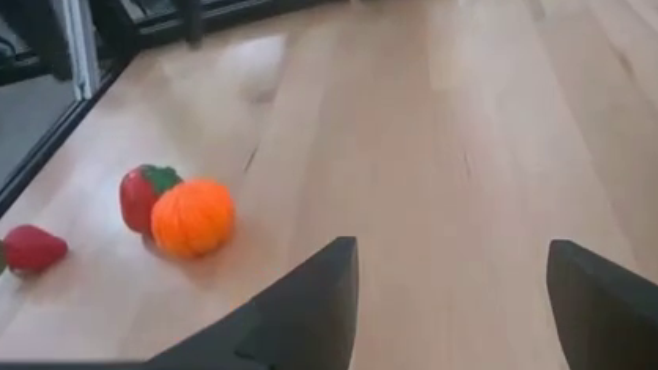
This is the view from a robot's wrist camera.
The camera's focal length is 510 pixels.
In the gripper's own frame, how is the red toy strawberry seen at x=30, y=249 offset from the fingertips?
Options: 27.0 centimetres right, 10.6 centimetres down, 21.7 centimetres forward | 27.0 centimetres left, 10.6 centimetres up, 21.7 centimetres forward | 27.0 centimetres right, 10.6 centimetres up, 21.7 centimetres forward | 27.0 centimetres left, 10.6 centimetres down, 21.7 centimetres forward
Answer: 27.0 centimetres left, 10.6 centimetres down, 21.7 centimetres forward
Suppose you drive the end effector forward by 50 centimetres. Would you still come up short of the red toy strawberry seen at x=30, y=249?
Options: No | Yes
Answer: No
